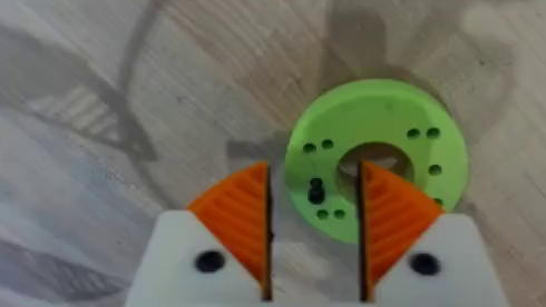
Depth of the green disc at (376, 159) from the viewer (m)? about 0.198 m
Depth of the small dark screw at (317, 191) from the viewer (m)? about 0.194 m
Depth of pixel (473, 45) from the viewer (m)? about 0.178 m
